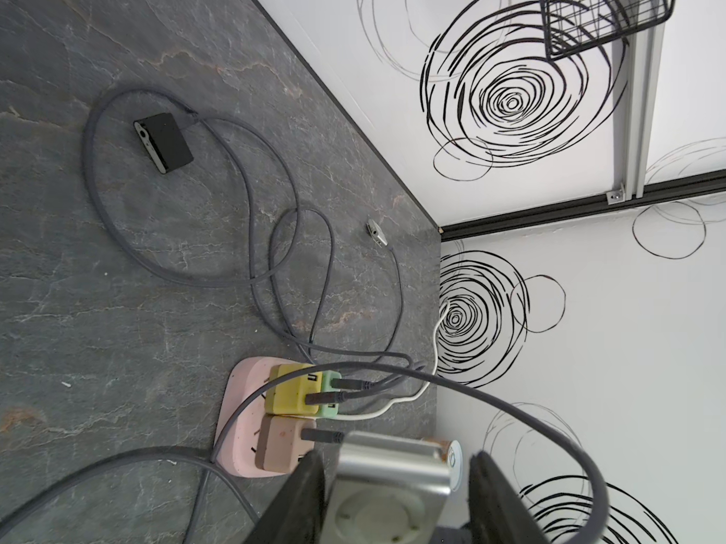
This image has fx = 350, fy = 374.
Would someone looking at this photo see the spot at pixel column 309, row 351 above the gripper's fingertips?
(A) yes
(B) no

A

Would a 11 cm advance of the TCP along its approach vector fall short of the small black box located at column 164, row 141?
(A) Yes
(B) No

A

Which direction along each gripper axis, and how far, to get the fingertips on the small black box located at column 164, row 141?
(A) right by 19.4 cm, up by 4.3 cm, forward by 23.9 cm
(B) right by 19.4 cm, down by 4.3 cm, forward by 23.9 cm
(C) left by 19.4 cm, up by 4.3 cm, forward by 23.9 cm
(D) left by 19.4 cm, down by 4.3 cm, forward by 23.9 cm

C

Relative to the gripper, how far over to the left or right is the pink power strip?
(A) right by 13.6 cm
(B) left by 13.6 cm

B

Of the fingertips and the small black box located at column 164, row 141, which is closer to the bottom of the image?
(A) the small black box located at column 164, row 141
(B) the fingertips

B

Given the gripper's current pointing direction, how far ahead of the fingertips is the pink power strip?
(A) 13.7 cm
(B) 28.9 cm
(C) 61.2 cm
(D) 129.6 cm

A

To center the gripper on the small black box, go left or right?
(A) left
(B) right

A

